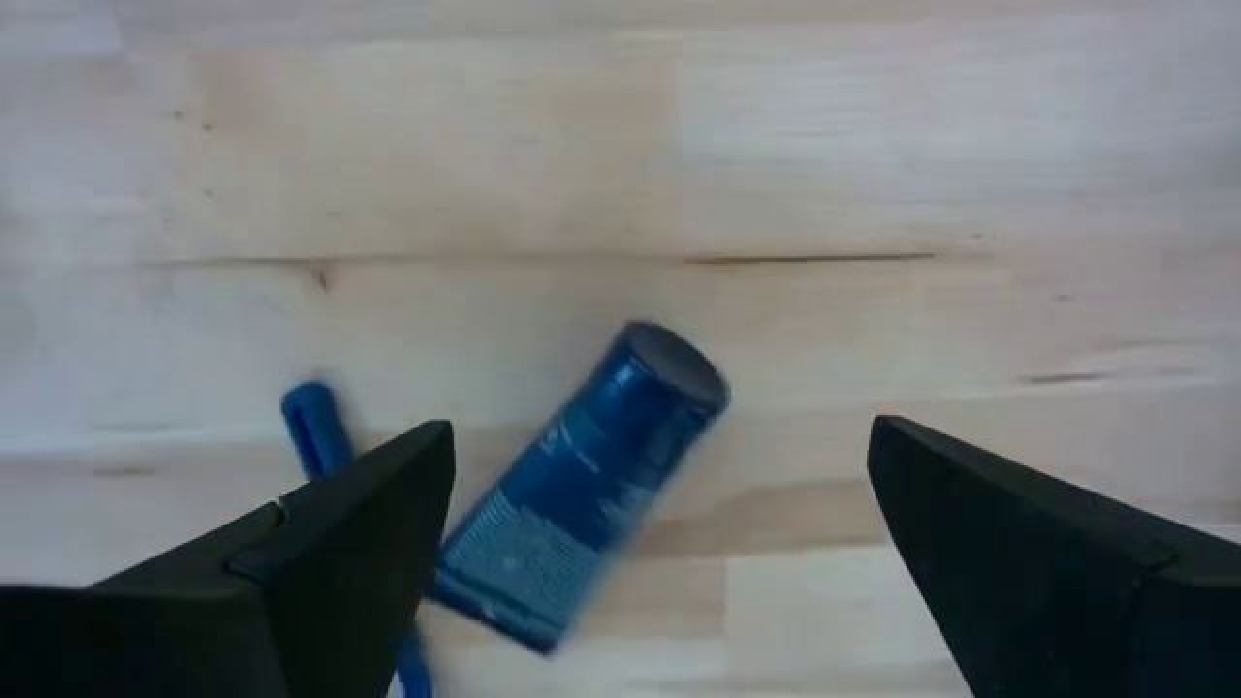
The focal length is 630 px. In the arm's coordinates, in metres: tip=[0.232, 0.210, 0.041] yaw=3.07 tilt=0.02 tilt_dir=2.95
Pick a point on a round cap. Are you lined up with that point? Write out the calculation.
Round cap: at (662, 377)
Where the gripper would land: (668, 400)
Gap right in the picture ≈ -0.001 m
Gap up in the picture ≈ 0.005 m
Picture right, in the arm's axes = (cos(yaw), sin(yaw)) = (cos(3.07), sin(3.07)) = (-0.997, 0.072)
Picture up, in the arm's axes = (-sin(yaw), cos(yaw)) = (-0.072, -0.997)
Move = gap right * picture right + gap up * picture up = -0.001 * (-0.997, 0.072) + 0.005 * (-0.072, -0.997) = (0.001, -0.005) m
Target = tip + move = (0.232, 0.210) + (0.001, -0.005) = (0.233, 0.205) m
Distance to move = sqrt(0.001^2 + (-0.005)^2) = 0.005 m
Lined up (within 0.02 m)? 0.005 < 0.02, so yes
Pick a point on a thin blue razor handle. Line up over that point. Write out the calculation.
Thin blue razor handle: at (318, 437)
Where the gripper would land: (668, 400)
Gap right in the picture ≈ -0.083 m
Gap up in the picture ≈ -0.019 m
Picture right, in the arm's axes = (cos(yaw), sin(yaw)) = (cos(3.07), sin(3.07)) = (-0.997, 0.072)
Picture up, in the arm's axes = (-sin(yaw), cos(yaw)) = (-0.072, -0.997)
Move = gap right * picture right + gap up * picture up = -0.083 * (-0.997, 0.072) + (-0.019) * (-0.072, -0.997) = (0.084, 0.013) m
Target = tip + move = (0.232, 0.210) + (0.084, 0.013) = (0.316, 0.223) m
Distance to move = sqrt(0.084^2 + 0.013^2) = 0.085 m
Lined up before moving (within 0.02 m)? 0.085 >= 0.02, so no
